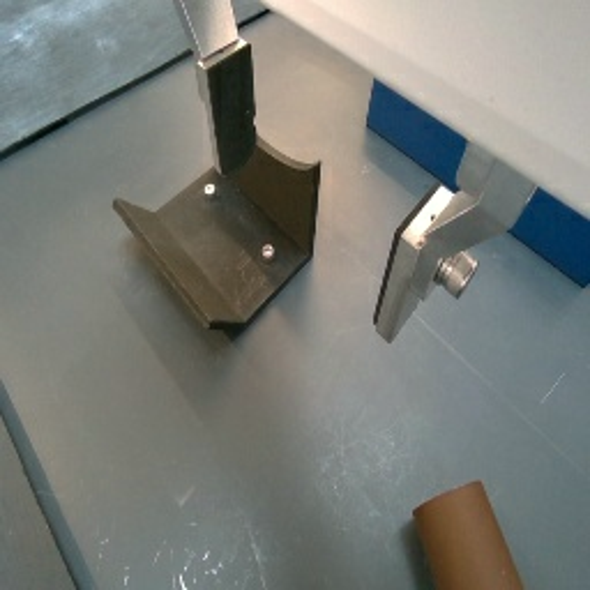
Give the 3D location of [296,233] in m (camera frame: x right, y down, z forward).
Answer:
(0.006, -0.037, 0.294)

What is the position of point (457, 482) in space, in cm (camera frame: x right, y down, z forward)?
(10.7, 8.9, 22.5)

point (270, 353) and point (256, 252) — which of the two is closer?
point (270, 353)

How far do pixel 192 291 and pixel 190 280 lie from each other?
1.5 centimetres

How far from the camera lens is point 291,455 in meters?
0.23

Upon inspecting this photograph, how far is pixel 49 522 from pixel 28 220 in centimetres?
20.4

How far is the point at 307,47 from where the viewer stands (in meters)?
0.45

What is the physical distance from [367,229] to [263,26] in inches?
11.50

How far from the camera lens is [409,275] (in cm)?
11.7

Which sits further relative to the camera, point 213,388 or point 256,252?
point 256,252

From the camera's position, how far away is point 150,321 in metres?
0.27

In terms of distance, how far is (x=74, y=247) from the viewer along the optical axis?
11.92 inches

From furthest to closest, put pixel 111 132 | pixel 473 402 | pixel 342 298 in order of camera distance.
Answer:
pixel 111 132 → pixel 342 298 → pixel 473 402

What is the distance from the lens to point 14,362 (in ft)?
0.84

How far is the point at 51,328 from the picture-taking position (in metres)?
0.27

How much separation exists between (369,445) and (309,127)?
0.838ft

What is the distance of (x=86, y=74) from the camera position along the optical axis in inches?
14.92

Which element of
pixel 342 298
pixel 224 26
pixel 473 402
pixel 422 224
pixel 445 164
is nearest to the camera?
pixel 422 224

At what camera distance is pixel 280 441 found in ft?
0.77

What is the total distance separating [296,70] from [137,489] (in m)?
0.38

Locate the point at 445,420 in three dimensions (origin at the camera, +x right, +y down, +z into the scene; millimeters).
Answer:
(107, 64, 243)

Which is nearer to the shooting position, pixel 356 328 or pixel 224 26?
pixel 224 26

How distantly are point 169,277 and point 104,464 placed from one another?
0.10m
